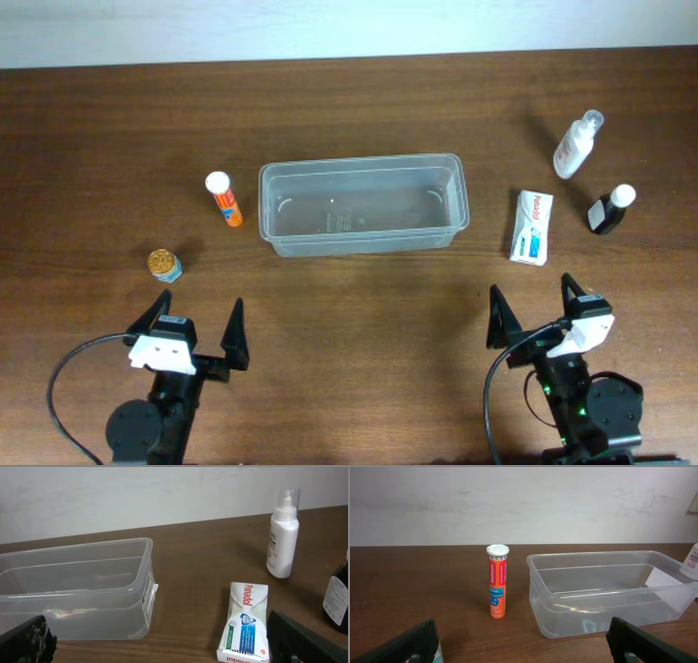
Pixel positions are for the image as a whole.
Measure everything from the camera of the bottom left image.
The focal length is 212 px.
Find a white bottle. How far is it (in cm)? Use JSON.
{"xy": [283, 534], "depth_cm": 30.5}
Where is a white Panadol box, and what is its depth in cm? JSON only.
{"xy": [244, 622], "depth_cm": 24.7}
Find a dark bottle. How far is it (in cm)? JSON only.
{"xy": [343, 595], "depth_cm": 23.1}
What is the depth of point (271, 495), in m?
0.556
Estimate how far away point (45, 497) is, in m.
0.661
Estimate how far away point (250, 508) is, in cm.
58.0
